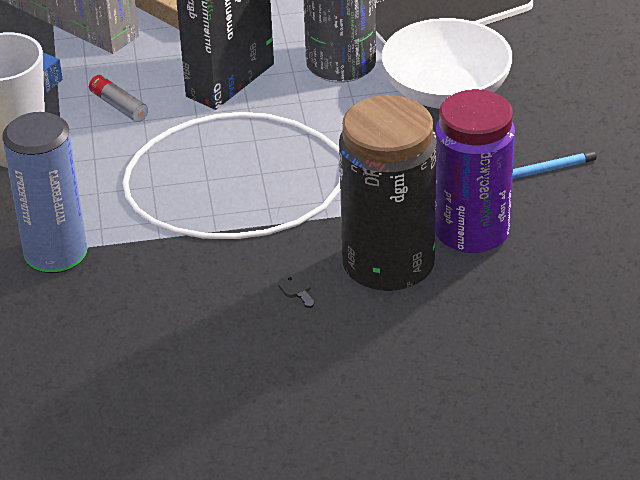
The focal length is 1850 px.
camera to the jar at (474, 170) distance pls
A. 147 centimetres
B. 67 centimetres
C. 322 centimetres
D. 31 centimetres
A.
how far is the jar at (474, 170) from the can at (45, 191) in real life
A. 122 centimetres
B. 34 centimetres
C. 232 centimetres
D. 65 centimetres
B.
Give me the range from the camera to the can at (45, 191).
A. 147 centimetres
B. 35 centimetres
C. 72 centimetres
A.
what depth is point (11, 47) at
A. 162 centimetres
B. 84 centimetres
A.
how far is point (311, 290) from the battery at (118, 98) in real life
A. 15 centimetres
B. 30 centimetres
B.
Tell me the distance between the camera and the battery at (118, 98).
A. 89 centimetres
B. 168 centimetres
B.
Point (311, 290): less than 300 centimetres from camera?
A. No
B. Yes
B.
